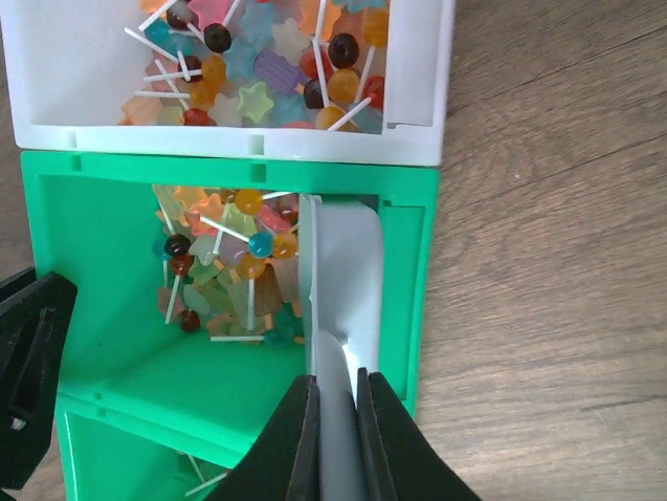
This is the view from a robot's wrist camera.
the spot at (85, 301) observed depth = 21 centimetres.
camera range to the spot at (635, 80) = 16 centimetres.
the spot at (453, 136) distance from lens = 19 centimetres.
the spot at (380, 136) distance from lens = 15 centimetres.
measured depth of the spot at (588, 192) = 18 centimetres.
